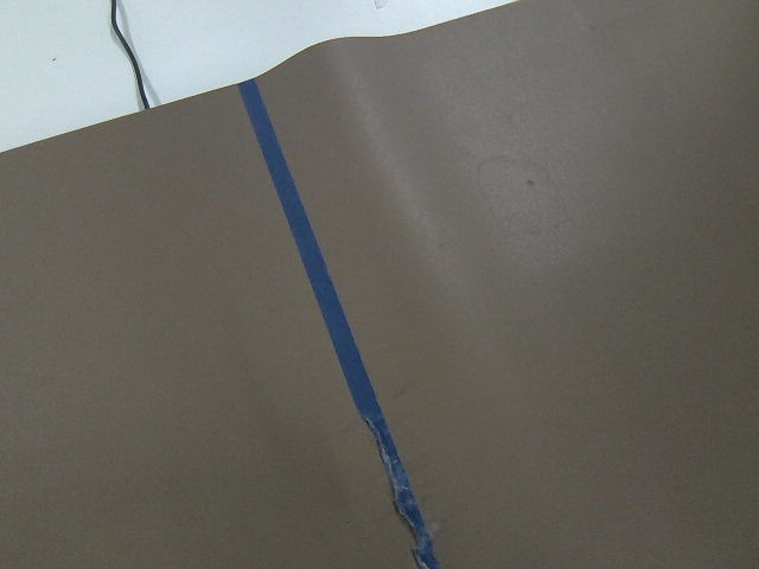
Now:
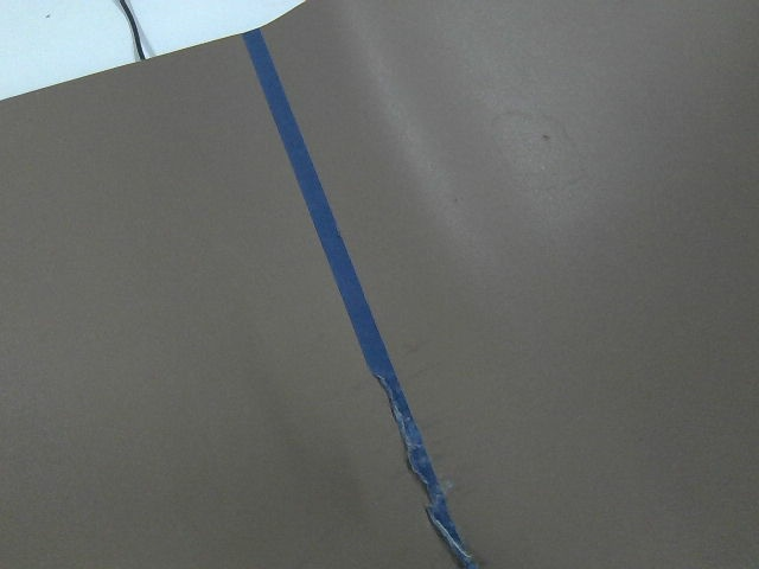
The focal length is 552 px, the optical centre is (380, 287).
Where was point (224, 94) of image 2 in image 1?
[220, 143]
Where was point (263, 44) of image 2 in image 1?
[258, 93]
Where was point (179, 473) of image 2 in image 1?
[174, 516]
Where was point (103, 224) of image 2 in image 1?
[103, 271]
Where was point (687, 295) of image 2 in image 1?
[668, 337]
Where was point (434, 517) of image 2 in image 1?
[420, 559]
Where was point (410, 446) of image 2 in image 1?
[398, 488]
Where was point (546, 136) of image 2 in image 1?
[530, 181]
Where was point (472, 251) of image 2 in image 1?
[458, 295]
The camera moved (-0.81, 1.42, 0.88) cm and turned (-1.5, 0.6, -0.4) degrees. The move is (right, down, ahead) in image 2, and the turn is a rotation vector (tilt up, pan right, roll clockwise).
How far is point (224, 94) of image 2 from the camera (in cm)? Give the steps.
Match in image 1: (220, 143)
Lens distortion: small
With the camera's turn undone = (220, 143) rotated by (1.5, -0.6, 0.4) degrees = (214, 126)
Disparity in y = 126 - 94 = 32 px
Pixels from centre = 126 - 287 = -161 px
Depth = (focal length * move down - pixels from centre * move ahead) / disparity = (552 * 1.42 - (-161) * 0.88) / 32 = (783.84 - (-141.68)) / 32 = 925.52 / 32 = 28.9 cm
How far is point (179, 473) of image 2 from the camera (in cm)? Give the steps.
Match in image 1: (174, 516)
Lens distortion: small
With the camera's turn undone = (174, 516) rotated by (1.5, -0.6, 0.4) degrees = (168, 499)
Disparity in y = 499 - 473 = 26 px
Pixels from centre = 499 - 287 = 212 px
Depth = (focal length * move down - pixels from centre * move ahead) / disparity = (552 * 1.42 - 212 * 0.88) / 26 = (783.84 - 186.56) / 26 = 597.28 / 26 = 23.0 cm
